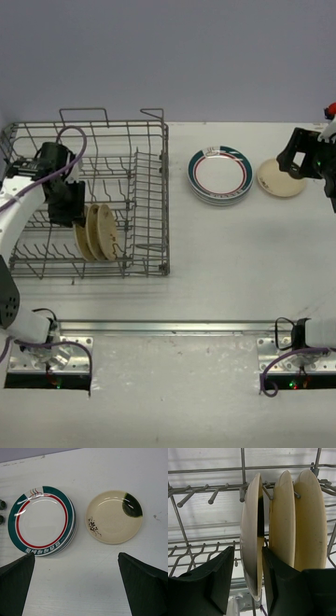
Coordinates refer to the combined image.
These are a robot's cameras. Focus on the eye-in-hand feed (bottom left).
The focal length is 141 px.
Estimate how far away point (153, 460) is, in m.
0.397
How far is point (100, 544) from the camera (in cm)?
38.2
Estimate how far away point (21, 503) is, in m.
0.411
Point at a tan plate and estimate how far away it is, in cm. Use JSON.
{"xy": [114, 517], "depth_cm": 38.7}
